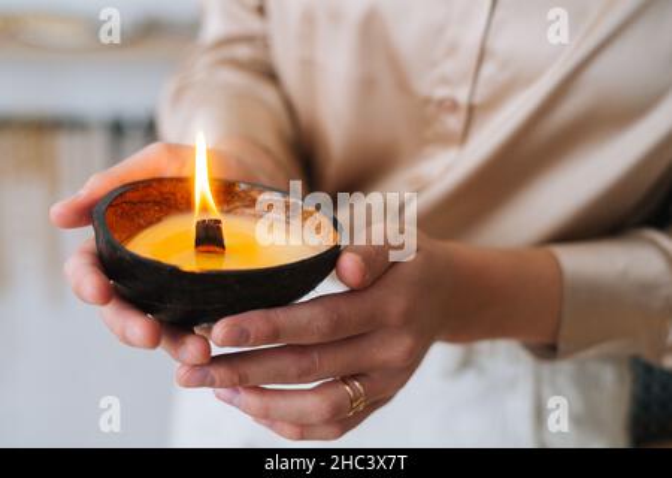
Operator: Planning a pinch grasp: is the candle near (209, 247) narrower than the 2 inches finger gap? Write 1 for yes and 0 for no.
Robot: 0
Operator: Distance of the lit candle near (233, 235) relative to the candle near (209, 247) in inches? Number only.
Robot: 1.4
Operator: What's your best estimate of how long the lit candle near (233, 235) is in inches? Number only.
Robot: 3.5
